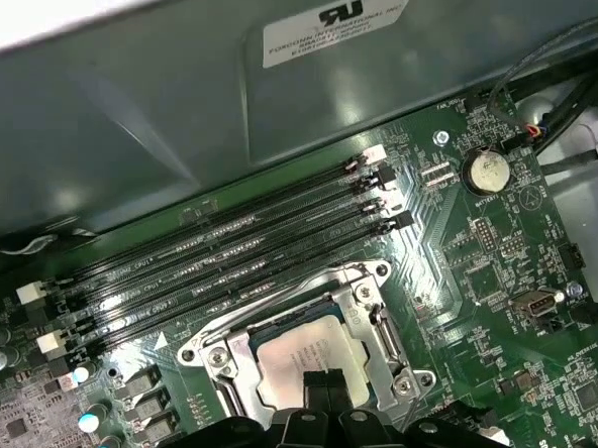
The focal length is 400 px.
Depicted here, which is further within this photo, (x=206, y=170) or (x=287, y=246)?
(x=287, y=246)

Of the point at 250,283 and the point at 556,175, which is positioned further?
the point at 556,175

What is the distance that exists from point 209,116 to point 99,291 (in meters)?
0.111

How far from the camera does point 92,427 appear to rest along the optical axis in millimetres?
160

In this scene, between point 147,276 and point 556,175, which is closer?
point 147,276

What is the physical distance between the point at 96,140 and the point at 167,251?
94mm

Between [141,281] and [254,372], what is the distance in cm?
6.2

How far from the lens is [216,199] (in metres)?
0.177

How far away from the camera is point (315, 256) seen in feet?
0.592

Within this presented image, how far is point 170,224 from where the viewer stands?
0.573 ft

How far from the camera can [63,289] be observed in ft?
0.534

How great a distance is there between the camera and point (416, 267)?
0.187m

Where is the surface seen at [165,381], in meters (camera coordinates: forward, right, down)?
(0.172, -0.058, 0.068)

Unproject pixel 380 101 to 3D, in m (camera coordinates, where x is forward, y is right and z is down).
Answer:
(0.150, 0.030, -0.046)

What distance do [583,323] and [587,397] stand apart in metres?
0.036

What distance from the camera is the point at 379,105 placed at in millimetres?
155

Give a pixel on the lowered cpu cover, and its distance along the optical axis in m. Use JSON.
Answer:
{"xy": [390, 337], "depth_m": 0.178}

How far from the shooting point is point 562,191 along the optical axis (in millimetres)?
215
